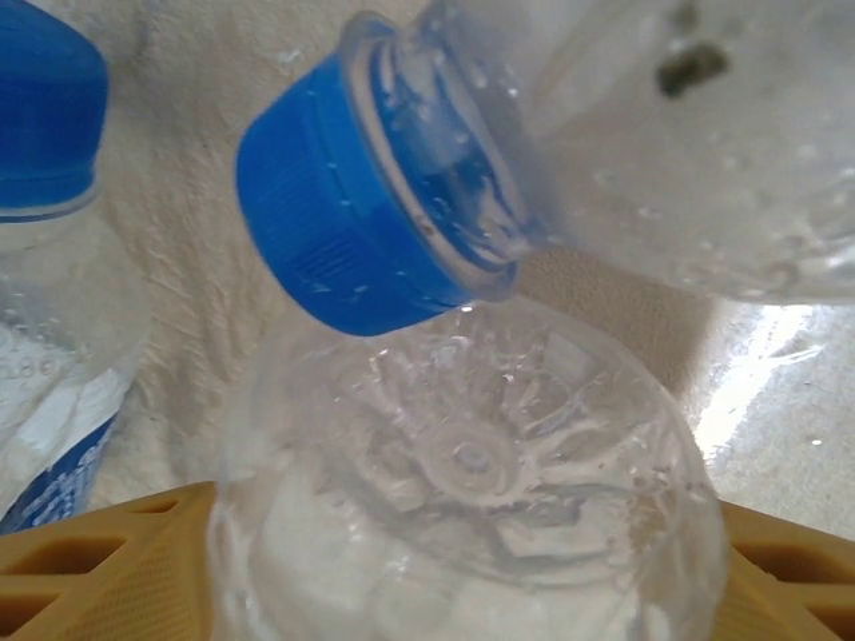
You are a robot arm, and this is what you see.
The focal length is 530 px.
Distance from the claw tips to the blue cap at (342,246) is estimated at 0.06 m.
Distance from the claw tips to the bottle at (72,294) is estimated at 0.07 m.
